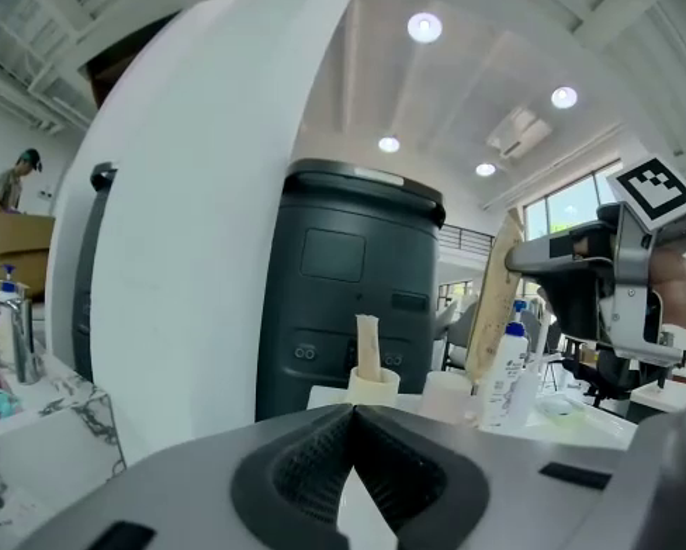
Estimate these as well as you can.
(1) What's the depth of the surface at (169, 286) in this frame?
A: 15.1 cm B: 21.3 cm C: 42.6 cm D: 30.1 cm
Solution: B
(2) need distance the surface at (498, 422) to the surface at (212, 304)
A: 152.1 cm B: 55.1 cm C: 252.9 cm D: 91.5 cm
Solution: B
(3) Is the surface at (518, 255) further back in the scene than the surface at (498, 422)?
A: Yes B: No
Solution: B
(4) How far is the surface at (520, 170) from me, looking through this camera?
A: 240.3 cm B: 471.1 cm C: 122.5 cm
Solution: B
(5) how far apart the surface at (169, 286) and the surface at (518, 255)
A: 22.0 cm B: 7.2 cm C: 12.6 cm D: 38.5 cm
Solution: D
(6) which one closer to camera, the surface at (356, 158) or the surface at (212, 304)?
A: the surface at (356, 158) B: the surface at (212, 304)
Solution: B
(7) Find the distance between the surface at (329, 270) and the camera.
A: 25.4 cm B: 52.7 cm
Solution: B
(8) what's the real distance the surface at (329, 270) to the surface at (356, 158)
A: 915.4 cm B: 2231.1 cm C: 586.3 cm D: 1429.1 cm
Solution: C
